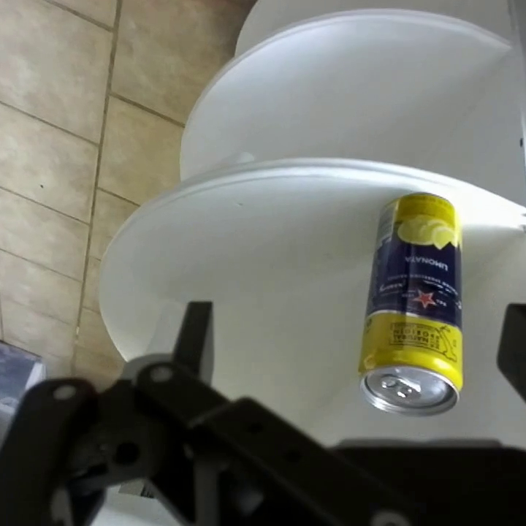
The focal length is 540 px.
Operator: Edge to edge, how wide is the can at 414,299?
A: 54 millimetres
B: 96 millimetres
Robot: A
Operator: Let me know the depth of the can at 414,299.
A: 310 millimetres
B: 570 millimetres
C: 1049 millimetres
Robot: A
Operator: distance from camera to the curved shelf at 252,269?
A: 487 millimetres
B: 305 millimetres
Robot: A
